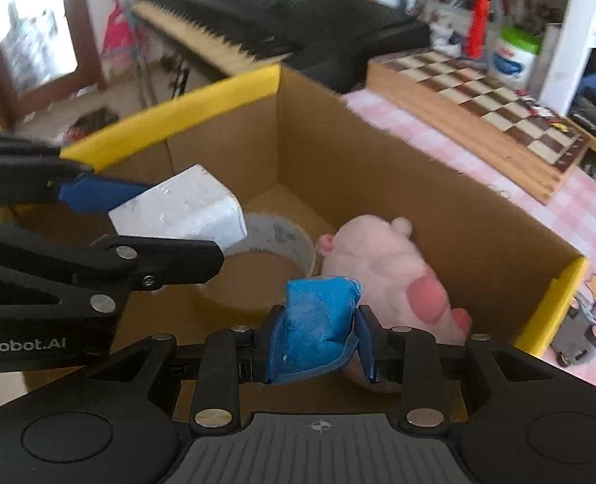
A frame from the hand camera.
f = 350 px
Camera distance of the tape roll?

25.7 cm

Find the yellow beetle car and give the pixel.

I don't see any yellow beetle car in this image.

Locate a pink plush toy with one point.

<380, 272>

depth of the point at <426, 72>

39.9 cm

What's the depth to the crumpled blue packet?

13.0 cm

